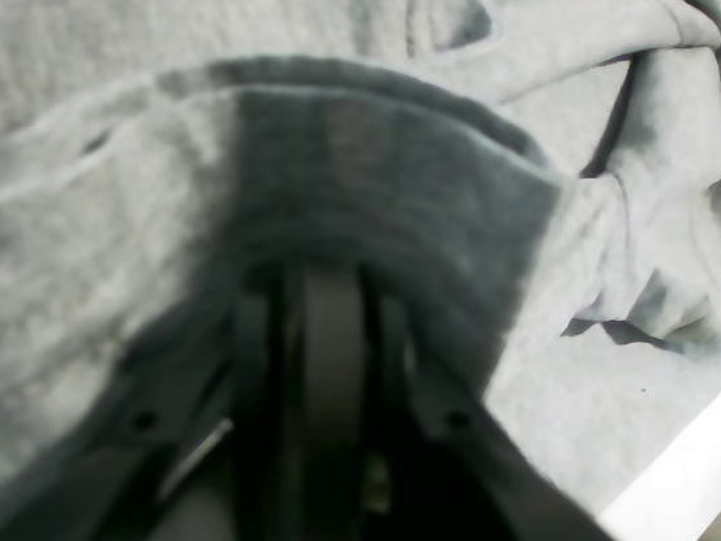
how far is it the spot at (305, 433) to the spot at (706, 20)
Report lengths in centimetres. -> Approximately 24.3 centimetres.
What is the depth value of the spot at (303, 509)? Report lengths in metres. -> Approximately 0.094 metres.
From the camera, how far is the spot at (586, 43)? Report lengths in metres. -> Approximately 0.208 metres.
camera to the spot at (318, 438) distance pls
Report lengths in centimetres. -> Approximately 9.2 centimetres.
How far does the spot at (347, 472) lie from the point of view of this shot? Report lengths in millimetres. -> Approximately 94 millimetres.
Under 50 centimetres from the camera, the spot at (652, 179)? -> Yes.
